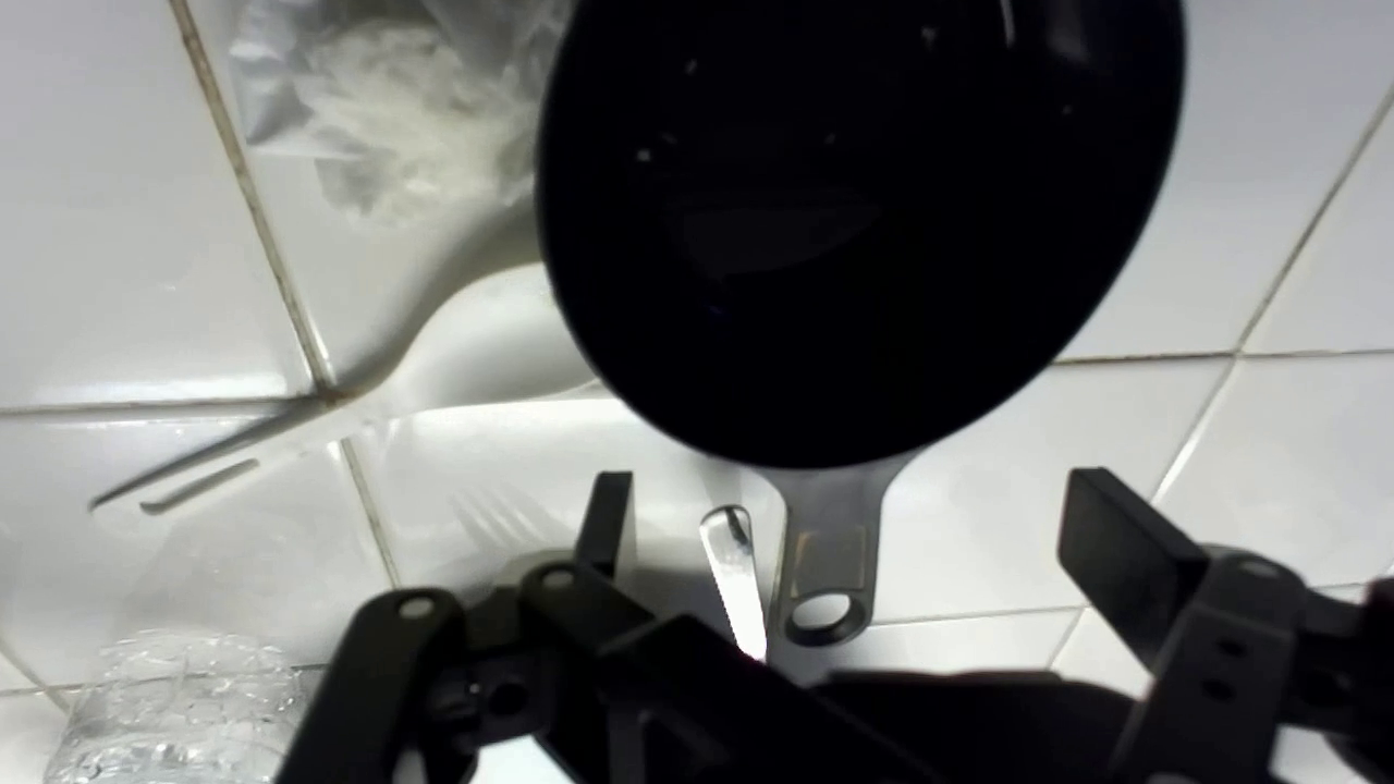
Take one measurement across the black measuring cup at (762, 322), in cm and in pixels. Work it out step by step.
Real size ≈ 8.2 cm
Edges: (567, 322), (1084, 322)
Size in the image = 1084 - 567 = 517 px
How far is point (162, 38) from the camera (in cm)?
12.8
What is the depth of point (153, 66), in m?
0.131
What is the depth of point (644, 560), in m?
0.232
